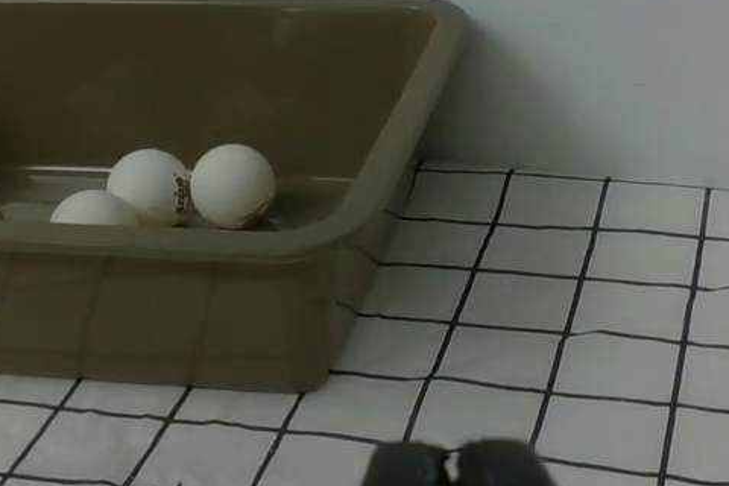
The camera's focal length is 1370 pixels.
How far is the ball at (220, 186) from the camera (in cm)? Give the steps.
Physical size ≈ 3.9 cm
Edges: (190, 186), (275, 186)
Size in the image = 275 - 190 = 85 px
Depth = focal length · physical size / size in the image = 1370 · 3.9 / 85 = 62.9 cm
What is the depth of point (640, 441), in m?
0.505
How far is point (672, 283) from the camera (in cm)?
59.1
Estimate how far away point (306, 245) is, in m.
0.476
